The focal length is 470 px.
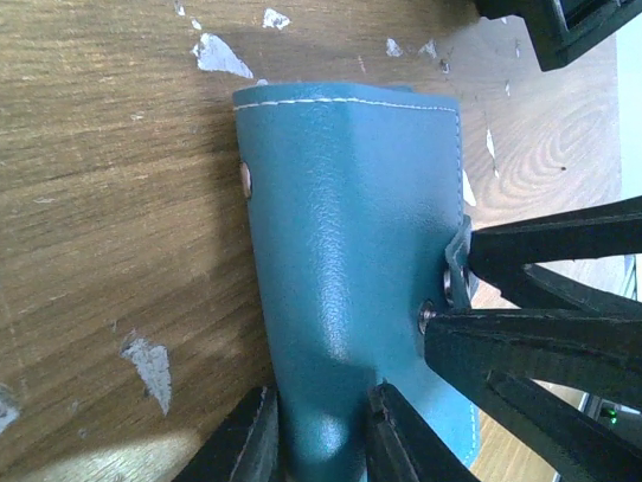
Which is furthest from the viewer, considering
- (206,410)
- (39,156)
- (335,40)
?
(335,40)

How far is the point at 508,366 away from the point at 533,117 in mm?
196

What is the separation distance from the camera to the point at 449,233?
119mm

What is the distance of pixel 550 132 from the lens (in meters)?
0.272

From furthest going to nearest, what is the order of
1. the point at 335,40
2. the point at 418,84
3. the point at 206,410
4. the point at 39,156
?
the point at 418,84
the point at 335,40
the point at 206,410
the point at 39,156

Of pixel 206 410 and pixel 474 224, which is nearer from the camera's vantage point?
pixel 206 410

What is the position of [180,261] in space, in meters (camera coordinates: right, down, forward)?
(-0.025, 0.004, 0.083)

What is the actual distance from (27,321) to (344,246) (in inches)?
1.96

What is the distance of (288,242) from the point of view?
0.259ft

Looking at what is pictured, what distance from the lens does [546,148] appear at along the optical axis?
268 mm

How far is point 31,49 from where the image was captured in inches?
2.52

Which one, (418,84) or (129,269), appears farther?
(418,84)

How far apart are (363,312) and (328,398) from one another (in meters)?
0.017

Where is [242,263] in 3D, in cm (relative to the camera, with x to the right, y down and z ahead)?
(-1.6, 0.5, 9.4)

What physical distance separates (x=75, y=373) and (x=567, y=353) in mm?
81

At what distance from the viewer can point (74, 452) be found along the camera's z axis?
6.8 centimetres

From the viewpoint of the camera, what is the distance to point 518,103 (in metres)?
0.228

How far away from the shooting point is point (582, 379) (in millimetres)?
80

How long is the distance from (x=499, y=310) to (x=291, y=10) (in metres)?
0.080

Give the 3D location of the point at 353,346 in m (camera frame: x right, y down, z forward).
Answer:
(0.006, 0.020, 0.087)

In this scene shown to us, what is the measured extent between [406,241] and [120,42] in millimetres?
66

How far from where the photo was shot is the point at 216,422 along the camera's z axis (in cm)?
8.9

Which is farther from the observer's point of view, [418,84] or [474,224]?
[474,224]
